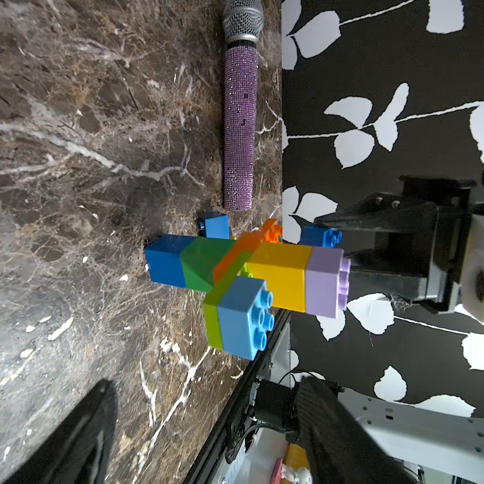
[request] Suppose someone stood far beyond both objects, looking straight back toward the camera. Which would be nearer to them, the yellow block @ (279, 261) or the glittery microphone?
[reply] The glittery microphone
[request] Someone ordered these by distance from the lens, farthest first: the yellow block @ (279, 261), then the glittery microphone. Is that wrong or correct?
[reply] Wrong
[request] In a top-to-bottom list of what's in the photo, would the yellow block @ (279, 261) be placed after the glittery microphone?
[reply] Yes
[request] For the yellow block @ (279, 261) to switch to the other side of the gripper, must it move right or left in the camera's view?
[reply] Left
